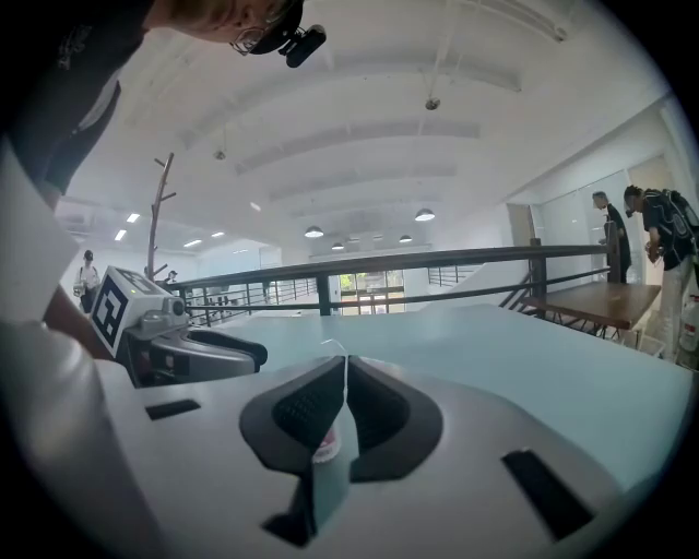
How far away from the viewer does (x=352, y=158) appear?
3343mm

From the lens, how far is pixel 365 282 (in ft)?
20.835

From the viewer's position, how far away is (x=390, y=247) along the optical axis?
21.462 ft

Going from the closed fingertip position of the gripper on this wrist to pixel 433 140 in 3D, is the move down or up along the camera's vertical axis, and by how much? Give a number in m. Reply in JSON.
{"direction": "up", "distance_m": 2.945}

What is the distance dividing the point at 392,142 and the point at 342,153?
111.0 cm

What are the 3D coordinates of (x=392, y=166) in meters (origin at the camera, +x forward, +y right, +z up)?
(3.602, 1.078, 2.751)

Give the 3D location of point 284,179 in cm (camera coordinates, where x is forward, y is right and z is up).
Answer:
(374.1, -166.4, 250.7)

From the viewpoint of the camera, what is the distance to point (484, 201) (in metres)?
2.925

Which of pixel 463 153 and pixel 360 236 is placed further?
pixel 360 236

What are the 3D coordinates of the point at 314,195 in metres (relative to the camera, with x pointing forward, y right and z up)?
(4.534, -1.038, 2.387)

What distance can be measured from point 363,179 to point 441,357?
4682 mm

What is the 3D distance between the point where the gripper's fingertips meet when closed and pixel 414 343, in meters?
0.396

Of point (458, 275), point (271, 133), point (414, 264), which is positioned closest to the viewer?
point (414, 264)

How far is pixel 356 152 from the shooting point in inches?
124.22

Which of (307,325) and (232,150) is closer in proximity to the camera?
(307,325)

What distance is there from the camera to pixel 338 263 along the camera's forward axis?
2.859ft

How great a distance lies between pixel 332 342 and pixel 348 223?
5773mm

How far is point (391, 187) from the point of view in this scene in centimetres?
435.0

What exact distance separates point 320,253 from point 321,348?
629.2 cm

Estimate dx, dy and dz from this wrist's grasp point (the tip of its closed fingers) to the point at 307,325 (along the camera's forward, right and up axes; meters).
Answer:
(0.576, -0.172, -0.158)

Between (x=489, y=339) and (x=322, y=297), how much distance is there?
2.459 ft

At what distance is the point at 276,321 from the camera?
786 millimetres

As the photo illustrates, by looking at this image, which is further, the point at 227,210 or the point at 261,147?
the point at 227,210

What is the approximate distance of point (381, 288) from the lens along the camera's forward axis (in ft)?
20.904

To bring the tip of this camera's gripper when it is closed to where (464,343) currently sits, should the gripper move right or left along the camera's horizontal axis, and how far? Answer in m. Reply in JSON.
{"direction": "right", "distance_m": 0.311}

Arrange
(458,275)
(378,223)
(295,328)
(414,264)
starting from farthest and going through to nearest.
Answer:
(378,223) → (458,275) → (414,264) → (295,328)

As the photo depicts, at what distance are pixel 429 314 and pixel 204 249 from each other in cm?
810.2
